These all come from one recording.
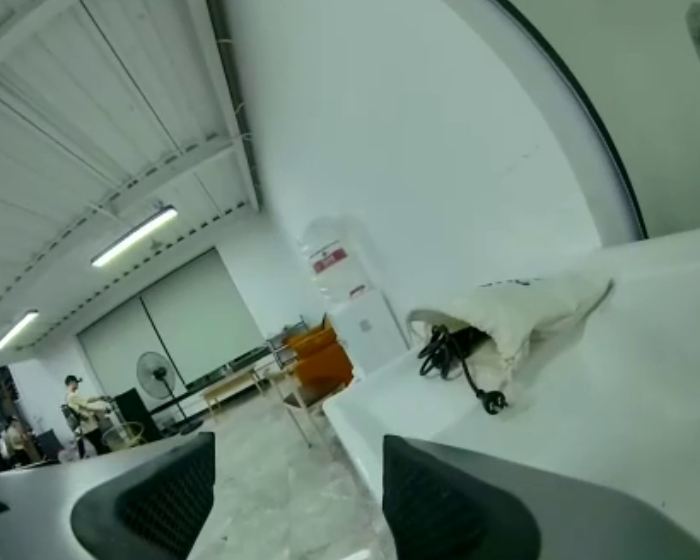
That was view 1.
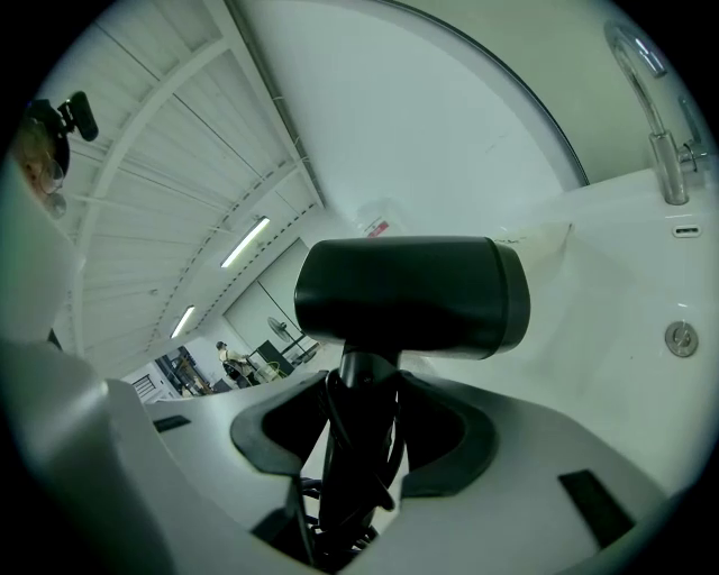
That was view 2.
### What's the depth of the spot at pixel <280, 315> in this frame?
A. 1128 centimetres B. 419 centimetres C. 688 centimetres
B

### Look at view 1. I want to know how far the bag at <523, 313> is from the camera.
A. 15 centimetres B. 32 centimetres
B

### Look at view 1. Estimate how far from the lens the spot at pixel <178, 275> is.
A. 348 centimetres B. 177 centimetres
A

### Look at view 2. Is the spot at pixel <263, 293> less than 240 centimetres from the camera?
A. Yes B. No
B

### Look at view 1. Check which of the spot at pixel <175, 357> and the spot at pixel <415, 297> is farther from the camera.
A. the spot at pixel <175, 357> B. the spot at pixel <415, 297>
A

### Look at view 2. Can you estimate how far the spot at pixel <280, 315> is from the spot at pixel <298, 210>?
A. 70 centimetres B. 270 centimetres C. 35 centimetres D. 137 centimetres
B

